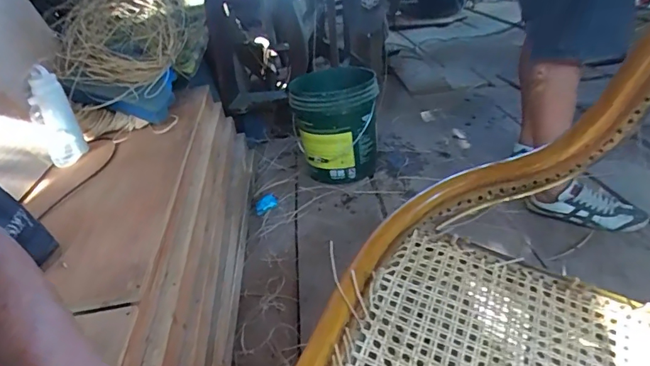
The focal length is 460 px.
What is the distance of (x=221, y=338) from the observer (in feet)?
2.961

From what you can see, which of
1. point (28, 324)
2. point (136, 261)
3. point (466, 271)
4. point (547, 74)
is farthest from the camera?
point (547, 74)

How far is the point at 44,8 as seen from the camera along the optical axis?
171.1cm

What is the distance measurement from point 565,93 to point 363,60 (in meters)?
1.256

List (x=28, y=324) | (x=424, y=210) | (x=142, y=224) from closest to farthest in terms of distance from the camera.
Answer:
(x=28, y=324) → (x=424, y=210) → (x=142, y=224)

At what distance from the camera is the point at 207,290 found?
0.911m

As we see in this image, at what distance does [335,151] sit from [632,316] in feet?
3.610

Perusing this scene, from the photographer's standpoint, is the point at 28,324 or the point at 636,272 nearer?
the point at 28,324

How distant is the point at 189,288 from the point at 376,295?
1.622ft

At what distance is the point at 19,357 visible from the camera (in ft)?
0.792

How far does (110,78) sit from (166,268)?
2.584ft

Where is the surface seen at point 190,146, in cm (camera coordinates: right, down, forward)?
(-37.1, -10.0, 126.3)

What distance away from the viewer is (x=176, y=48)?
146.6 centimetres

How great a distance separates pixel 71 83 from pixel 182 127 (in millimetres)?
362

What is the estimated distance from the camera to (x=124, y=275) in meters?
0.741

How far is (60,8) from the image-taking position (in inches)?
67.76

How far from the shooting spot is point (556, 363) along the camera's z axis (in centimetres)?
43.9

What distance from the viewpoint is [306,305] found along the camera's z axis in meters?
1.078

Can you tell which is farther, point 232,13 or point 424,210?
point 232,13

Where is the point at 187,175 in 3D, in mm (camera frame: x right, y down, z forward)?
(-336, -19, 1116)

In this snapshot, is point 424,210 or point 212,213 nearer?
point 424,210

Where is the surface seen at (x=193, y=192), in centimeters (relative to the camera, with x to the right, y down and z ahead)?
(-30.9, 2.1, 107.6)

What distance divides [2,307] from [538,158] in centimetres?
52.1
